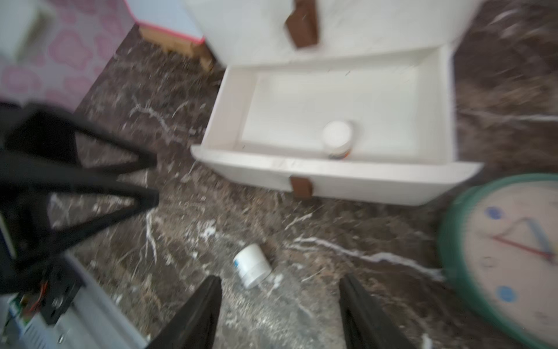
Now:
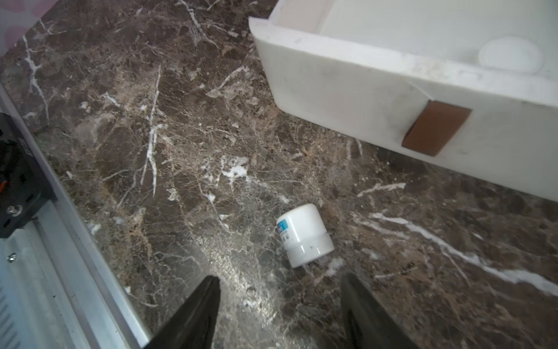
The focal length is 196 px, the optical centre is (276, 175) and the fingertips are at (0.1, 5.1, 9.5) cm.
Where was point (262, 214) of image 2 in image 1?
[229, 257]
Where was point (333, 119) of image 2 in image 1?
[260, 183]
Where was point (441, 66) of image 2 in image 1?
[285, 161]
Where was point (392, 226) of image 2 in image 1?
[307, 244]
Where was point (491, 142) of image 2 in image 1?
[333, 186]
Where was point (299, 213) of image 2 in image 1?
[245, 251]
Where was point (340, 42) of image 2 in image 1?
[238, 155]
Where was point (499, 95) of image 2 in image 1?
[310, 173]
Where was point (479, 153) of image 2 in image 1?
[335, 190]
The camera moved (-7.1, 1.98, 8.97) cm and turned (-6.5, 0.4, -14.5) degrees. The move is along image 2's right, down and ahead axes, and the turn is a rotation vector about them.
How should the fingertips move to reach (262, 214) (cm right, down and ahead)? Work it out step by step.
In image 1: (229, 257)
Lens distortion: small
Without the rotation = (229, 257) rotated by (6.5, -0.4, 14.5) degrees = (214, 218)
Disparity in x = 214 - 262 = -48 px
Pixels from centre = 214 - 276 = -62 px
Depth = (focal length · move right - pixels from centre · move ahead) / disparity = (196 · (-7.1) - (-62) · 8.97) / (-48) = (-1391.6 - (-556.14)) / (-48) = -835.46 / (-48) = 17.4 cm
Right of the camera ≈ -1.3 cm
Down from the camera ≈ 3.2 cm
Offset = (right, down, depth) - fingertips = (-1.3, 3.2, 17.4) - (0.1, 5.1, 9.5) = (-1.4, -1.9, 7.9) cm
Would the fingertips close on that exact spot? no
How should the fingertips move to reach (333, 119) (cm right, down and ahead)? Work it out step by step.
In image 1: (260, 183)
Lens distortion: small
Without the rotation = (260, 183) rotated by (6.5, -0.4, 14.5) degrees = (260, 157)
Disparity in x = 260 - 333 = -73 px
Pixels from centre = 260 - 276 = -16 px
Depth = (focal length · move right - pixels from centre · move ahead) / disparity = (196 · (-7.1) - (-16) · 8.97) / (-73) = (-1391.6 - (-143.52)) / (-73) = -1248.08 / (-73) = 17.1 cm
Right of the camera ≈ 5.0 cm
Down from the camera ≈ -4.5 cm
Offset = (right, down, depth) - fingertips = (5.0, -4.5, 17.1) - (0.1, 5.1, 9.5) = (4.9, -9.6, 7.6) cm
Would the fingertips close on that exact spot? no
